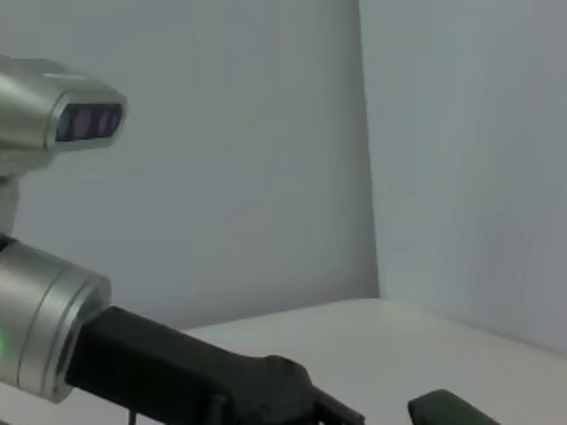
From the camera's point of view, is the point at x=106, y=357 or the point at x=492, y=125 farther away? The point at x=492, y=125 is farther.
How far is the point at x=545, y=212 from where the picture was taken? Maybe 75.3 cm.
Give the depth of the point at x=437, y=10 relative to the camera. About 81.3 cm.
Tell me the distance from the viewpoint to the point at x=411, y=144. About 86.8 cm.
